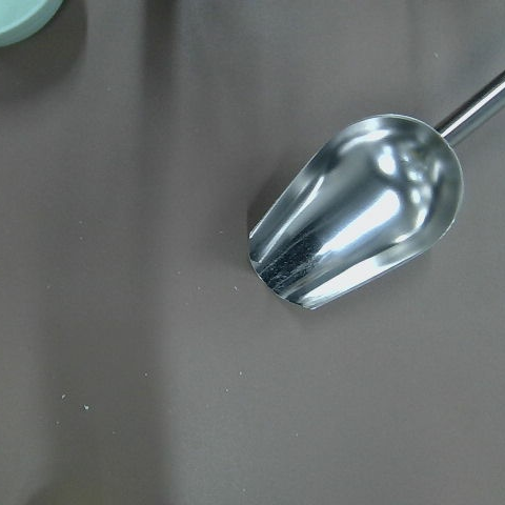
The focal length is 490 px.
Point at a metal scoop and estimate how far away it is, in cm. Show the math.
Position in the image: (357, 210)
Edges: (367, 119), (431, 244)
Apparent size = sqrt((431 - 367)**2 + (244 - 119)**2) = 140 px
Real size ~ 9.4 cm
Depth = focal length * real size / apparent size = 490 * 9.4 / 140 = 32.9 cm
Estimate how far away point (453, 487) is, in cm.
34.9
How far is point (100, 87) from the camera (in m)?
0.363
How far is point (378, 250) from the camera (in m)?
0.332
